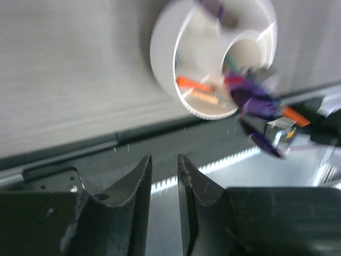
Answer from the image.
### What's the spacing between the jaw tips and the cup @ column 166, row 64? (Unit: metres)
Roughly 0.13 m.

